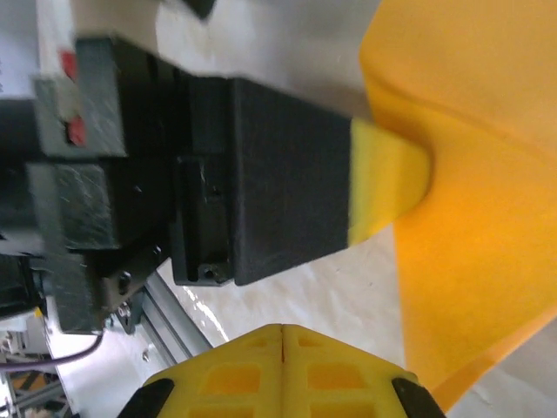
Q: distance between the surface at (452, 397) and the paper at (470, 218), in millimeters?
67 millimeters
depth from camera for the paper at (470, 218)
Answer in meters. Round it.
0.11 meters
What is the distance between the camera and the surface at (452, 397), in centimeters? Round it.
12 centimeters
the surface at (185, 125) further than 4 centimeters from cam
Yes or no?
yes
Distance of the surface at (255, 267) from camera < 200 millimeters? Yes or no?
yes
